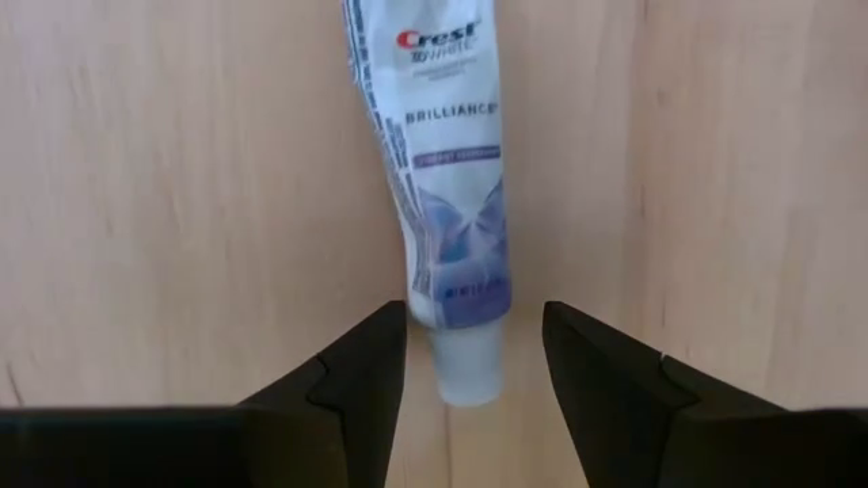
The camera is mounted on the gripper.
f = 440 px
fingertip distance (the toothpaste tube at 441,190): 40 millimeters
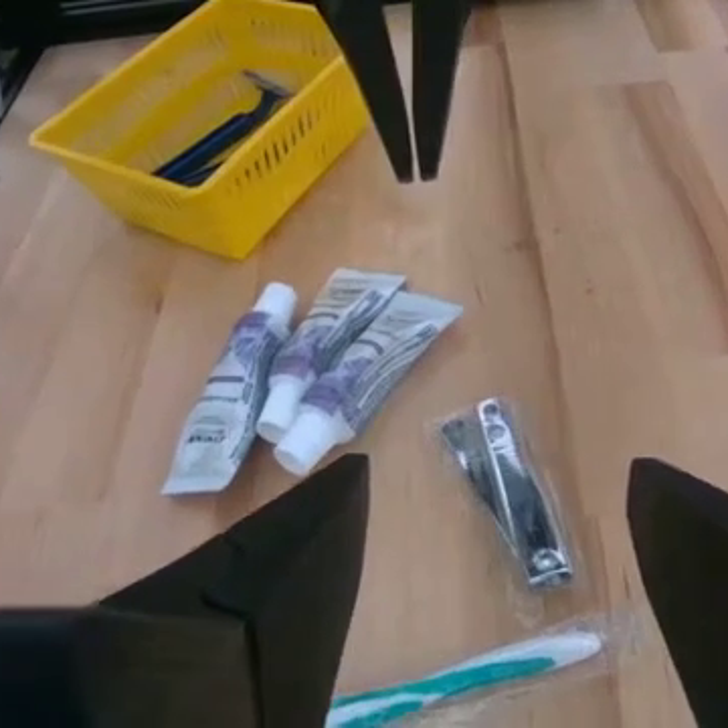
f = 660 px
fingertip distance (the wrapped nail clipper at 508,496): 130 millimeters
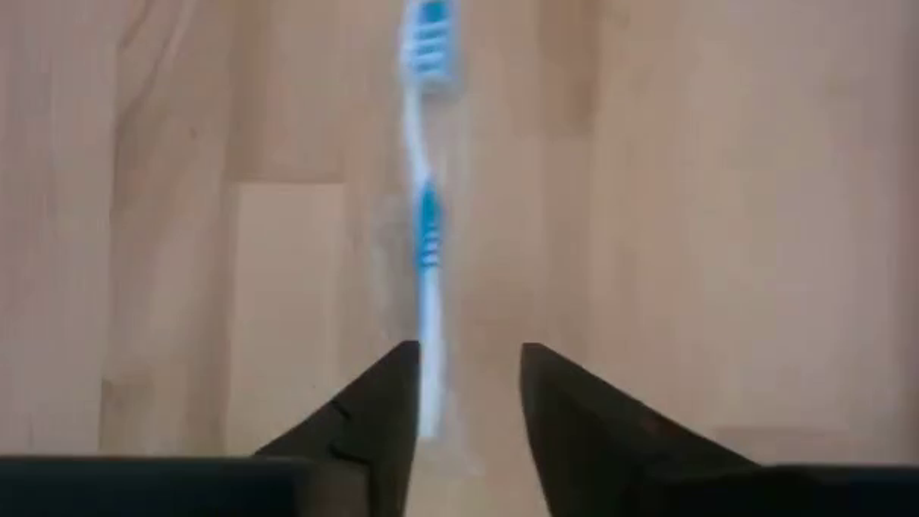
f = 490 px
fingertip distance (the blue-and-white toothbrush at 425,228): 84 millimeters
